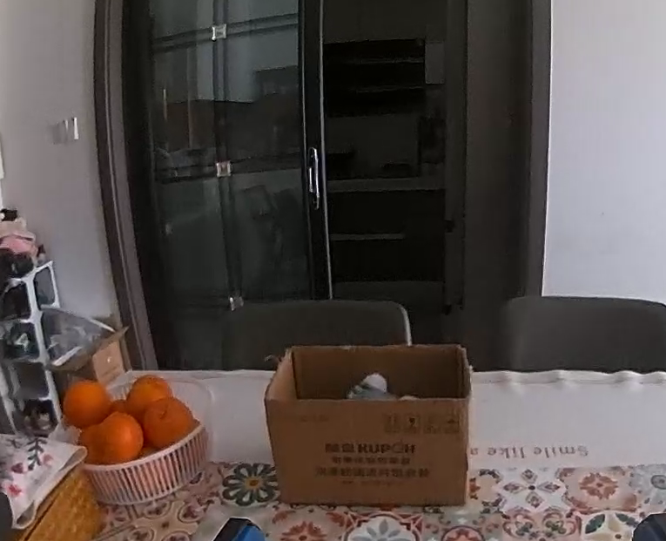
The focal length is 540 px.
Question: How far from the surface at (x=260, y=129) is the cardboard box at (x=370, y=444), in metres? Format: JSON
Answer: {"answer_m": 1.48}

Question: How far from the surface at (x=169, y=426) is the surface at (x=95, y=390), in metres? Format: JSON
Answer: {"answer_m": 0.19}

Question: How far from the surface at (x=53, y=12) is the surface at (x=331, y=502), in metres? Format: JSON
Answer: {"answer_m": 2.12}

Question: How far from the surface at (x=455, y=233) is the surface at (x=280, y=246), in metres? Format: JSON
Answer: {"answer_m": 0.64}

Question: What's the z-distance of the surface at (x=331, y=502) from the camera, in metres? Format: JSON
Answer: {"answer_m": 0.61}

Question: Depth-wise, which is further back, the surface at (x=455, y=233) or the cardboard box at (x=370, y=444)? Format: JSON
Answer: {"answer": "surface at (x=455, y=233)"}

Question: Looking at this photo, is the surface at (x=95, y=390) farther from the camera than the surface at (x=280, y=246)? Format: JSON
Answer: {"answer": false}

